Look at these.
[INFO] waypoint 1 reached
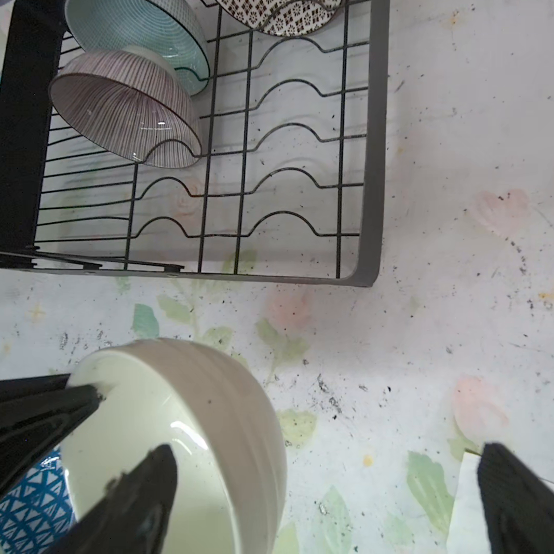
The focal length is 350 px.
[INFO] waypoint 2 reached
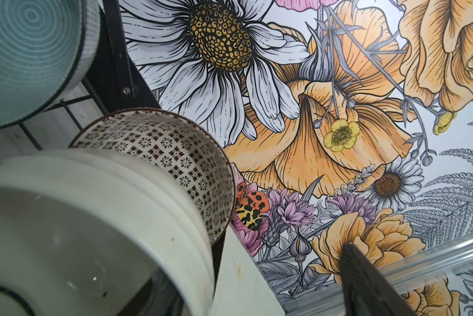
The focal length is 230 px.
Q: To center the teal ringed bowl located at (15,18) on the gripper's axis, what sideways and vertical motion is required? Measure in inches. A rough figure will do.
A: 6 to the left, then 3 up
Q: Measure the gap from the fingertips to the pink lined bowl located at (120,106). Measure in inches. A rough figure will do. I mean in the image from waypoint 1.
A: 14
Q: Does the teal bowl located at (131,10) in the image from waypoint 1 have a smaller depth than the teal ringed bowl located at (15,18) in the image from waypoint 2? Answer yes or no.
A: No.
